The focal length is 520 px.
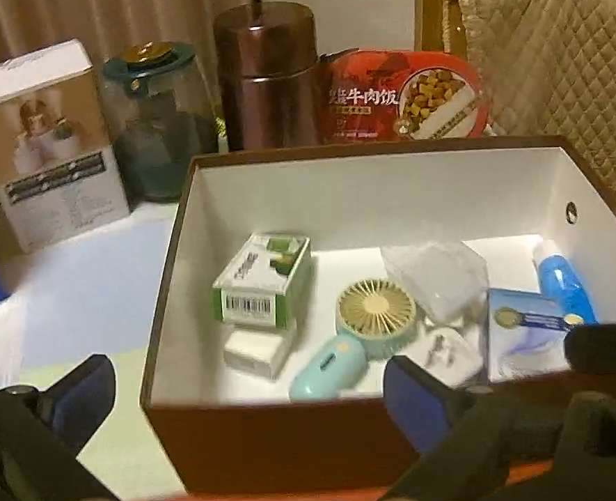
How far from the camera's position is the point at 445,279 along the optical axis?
39.9 cm

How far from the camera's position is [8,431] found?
75 mm

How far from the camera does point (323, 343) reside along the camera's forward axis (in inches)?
16.53

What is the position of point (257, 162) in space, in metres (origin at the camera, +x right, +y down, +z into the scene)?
(-0.042, -0.075, 0.432)

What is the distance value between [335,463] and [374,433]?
0.040 meters

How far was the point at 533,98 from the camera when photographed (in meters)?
0.700

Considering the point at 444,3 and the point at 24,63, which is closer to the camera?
the point at 24,63

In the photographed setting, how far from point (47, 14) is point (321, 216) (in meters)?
1.191

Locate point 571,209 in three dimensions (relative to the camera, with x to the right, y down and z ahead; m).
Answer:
(0.245, -0.036, 0.434)

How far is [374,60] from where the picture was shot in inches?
22.61

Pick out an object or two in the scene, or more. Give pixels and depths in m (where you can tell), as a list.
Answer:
- glass jar [161, 122]
- green carton [260, 279]: 0.390 m
- hand fan [351, 335]: 0.386 m
- blue bottle [566, 286]: 0.415 m
- brown flask [264, 73]: 0.503 m
- red meal tub [404, 94]: 0.584 m

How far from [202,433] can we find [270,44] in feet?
1.241

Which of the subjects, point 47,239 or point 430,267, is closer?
point 430,267

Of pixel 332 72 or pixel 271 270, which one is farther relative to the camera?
pixel 332 72

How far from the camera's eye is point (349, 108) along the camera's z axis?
599 mm

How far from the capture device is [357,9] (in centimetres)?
81.8

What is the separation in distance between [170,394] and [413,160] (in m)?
0.278

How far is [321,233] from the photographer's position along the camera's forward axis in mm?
486
